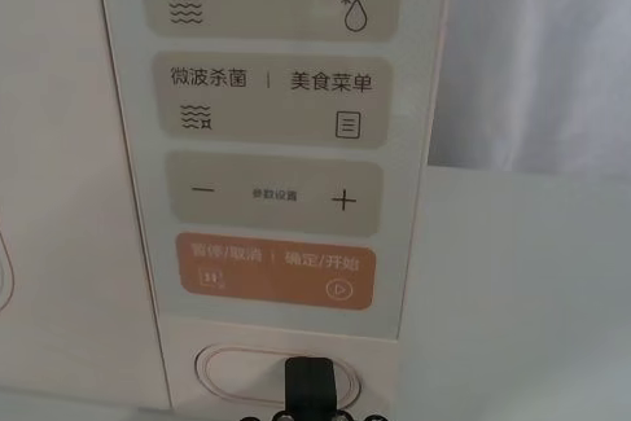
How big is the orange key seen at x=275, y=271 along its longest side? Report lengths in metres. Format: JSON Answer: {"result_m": 0.059}
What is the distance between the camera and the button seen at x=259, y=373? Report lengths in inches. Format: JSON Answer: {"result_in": 6.9}
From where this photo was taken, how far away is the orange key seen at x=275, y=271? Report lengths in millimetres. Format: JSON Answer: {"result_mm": 151}
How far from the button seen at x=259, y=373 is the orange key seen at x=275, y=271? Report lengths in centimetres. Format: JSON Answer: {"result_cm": 4.6}
